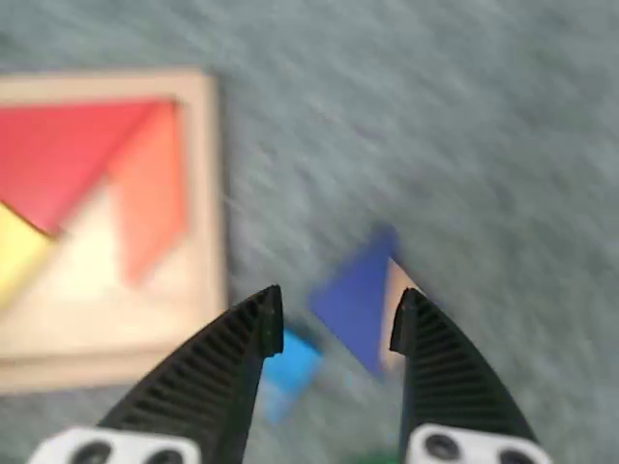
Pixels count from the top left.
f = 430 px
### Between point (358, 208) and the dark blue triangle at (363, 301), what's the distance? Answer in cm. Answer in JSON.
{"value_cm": 3.9}

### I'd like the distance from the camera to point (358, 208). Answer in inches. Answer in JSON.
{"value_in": 7.2}

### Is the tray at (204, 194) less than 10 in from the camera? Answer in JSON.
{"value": true}

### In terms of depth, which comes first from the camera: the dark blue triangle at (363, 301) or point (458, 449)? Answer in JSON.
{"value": "point (458, 449)"}

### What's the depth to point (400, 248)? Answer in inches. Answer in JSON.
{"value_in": 7.3}

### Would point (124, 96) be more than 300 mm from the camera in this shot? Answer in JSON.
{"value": false}

